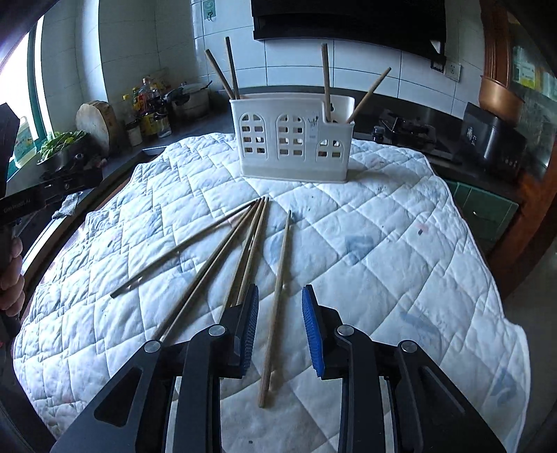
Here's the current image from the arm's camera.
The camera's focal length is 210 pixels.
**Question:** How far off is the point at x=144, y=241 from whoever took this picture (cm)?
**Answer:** 27.5 cm

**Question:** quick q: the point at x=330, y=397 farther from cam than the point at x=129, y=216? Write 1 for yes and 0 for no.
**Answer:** 0

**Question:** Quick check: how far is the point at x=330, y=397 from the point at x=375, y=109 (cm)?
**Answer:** 112.7 cm

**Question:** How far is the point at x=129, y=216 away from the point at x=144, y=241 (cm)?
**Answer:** 10.2 cm

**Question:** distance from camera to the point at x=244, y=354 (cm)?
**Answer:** 6.9 cm

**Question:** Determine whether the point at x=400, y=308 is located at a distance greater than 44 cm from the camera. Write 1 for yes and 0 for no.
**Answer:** 0

